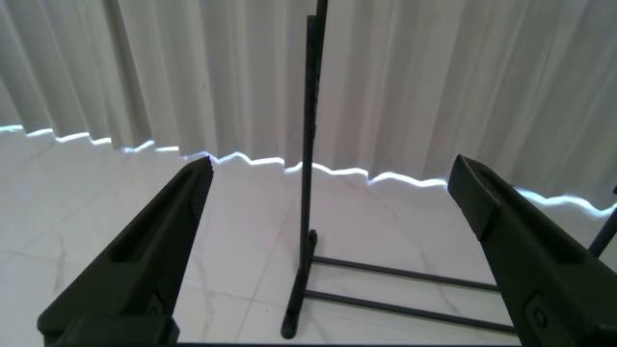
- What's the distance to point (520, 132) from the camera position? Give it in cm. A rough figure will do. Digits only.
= 126
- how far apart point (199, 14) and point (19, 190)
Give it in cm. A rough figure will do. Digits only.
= 101
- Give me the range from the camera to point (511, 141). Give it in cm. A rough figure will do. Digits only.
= 129
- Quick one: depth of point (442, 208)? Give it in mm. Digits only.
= 1328
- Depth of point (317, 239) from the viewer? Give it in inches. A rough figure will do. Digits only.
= 45
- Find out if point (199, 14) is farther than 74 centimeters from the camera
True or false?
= True
